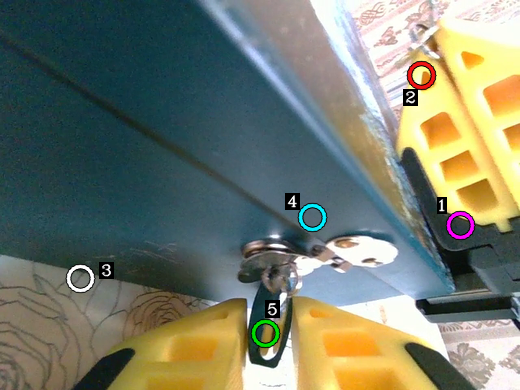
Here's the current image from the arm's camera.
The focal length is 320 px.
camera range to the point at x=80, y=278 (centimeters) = 8
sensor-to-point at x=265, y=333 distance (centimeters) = 8
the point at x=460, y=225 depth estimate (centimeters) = 10
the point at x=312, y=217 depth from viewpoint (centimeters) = 6
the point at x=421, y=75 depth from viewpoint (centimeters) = 10
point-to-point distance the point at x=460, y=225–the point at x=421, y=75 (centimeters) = 5
